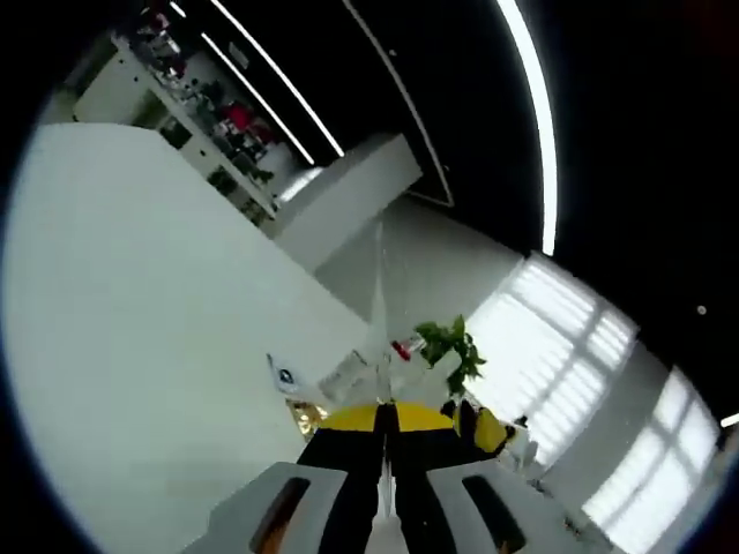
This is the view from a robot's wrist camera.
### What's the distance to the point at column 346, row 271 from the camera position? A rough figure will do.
326 centimetres.

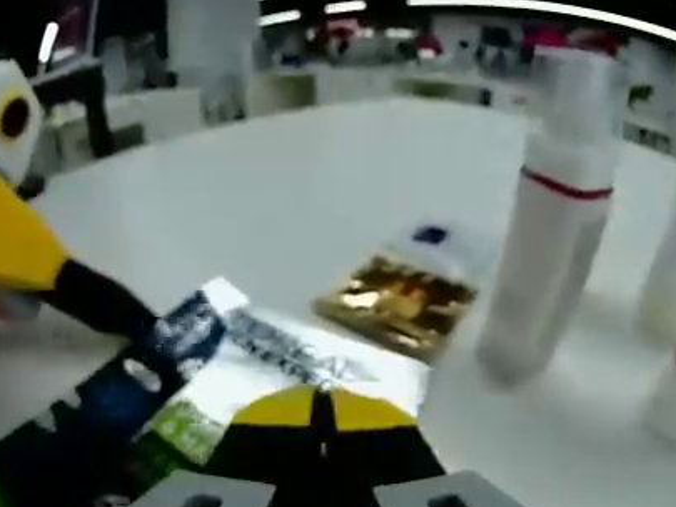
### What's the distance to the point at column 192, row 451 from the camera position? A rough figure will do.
10 centimetres.

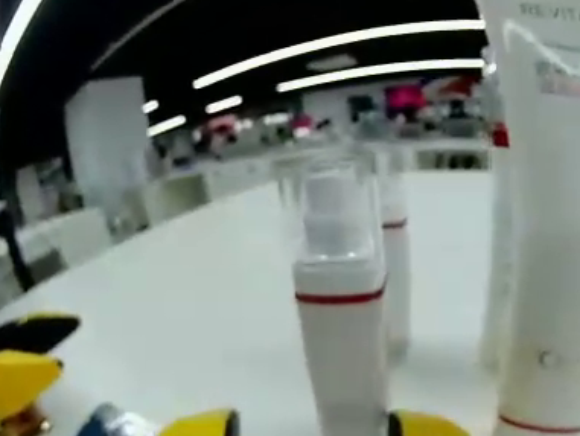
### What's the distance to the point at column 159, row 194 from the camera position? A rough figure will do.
315 centimetres.

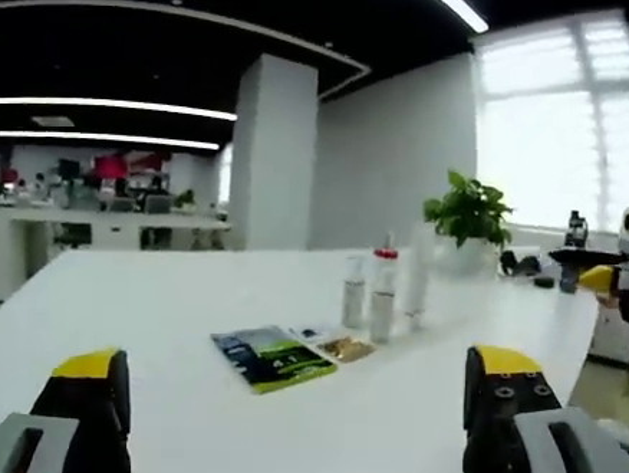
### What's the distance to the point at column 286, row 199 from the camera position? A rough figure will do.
311 centimetres.

